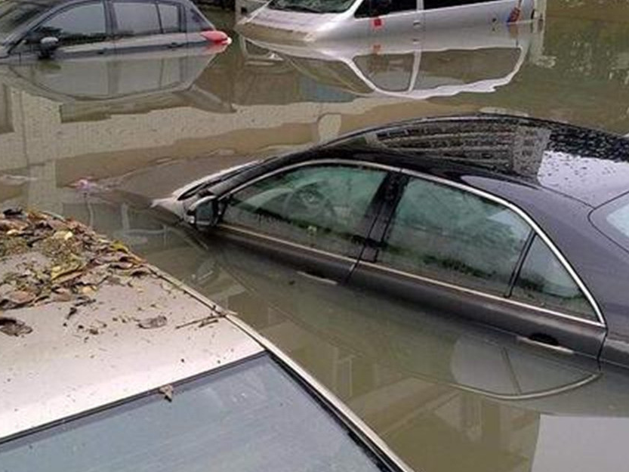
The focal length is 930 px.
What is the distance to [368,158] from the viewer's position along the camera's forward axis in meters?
4.73

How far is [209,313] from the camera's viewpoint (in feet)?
8.18

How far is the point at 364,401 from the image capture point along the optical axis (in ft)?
13.6

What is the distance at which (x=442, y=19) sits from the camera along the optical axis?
1516 cm

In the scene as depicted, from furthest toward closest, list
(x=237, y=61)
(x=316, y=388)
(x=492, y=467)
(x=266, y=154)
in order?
(x=237, y=61)
(x=266, y=154)
(x=492, y=467)
(x=316, y=388)

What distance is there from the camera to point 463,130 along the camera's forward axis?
5.03 metres

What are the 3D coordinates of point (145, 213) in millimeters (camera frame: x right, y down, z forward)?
(-1123, -151, 6217)

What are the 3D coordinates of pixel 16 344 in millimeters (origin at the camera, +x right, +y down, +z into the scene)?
(-726, 265, 2304)

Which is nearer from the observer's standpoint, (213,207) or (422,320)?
(422,320)

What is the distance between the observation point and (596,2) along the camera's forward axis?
79.7ft

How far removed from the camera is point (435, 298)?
439cm

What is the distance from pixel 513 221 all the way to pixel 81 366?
95.7 inches

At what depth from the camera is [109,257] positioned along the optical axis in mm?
2990

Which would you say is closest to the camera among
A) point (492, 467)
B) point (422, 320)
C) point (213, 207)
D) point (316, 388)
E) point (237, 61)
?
point (316, 388)

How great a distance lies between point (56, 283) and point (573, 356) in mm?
2254

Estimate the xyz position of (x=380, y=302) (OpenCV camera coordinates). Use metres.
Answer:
(0.33, 0.33, 4.58)

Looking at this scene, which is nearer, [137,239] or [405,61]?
[137,239]

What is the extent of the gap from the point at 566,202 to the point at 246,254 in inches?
75.8

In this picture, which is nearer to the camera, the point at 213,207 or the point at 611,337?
the point at 611,337

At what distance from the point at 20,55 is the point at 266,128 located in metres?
3.28

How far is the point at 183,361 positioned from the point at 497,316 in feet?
7.26

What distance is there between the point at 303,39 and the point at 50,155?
6223 millimetres

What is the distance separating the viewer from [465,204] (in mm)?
4311
